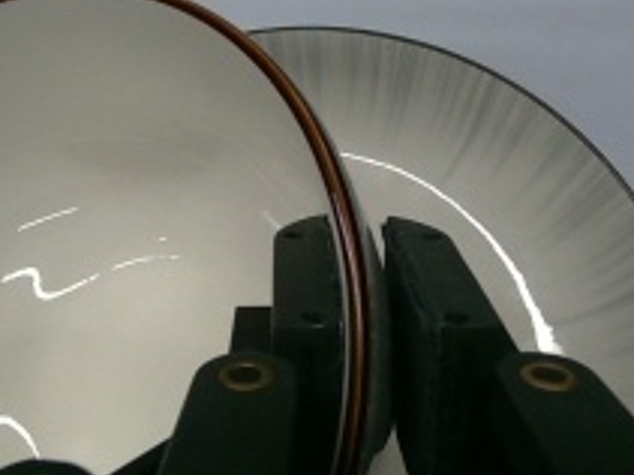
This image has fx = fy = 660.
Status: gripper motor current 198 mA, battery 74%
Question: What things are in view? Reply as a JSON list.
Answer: ["pale bowl with a brown rim", "pale dish with grey streaks and a dark rim", "black gripper fingers"]

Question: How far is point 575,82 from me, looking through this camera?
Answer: 188 mm

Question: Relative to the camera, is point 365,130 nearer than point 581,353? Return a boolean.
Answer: false

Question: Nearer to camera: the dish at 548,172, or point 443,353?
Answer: point 443,353

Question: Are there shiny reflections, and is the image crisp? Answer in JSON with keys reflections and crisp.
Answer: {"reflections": true, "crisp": false}

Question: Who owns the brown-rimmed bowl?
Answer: Can't tell from the photo.

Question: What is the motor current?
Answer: 198 mA

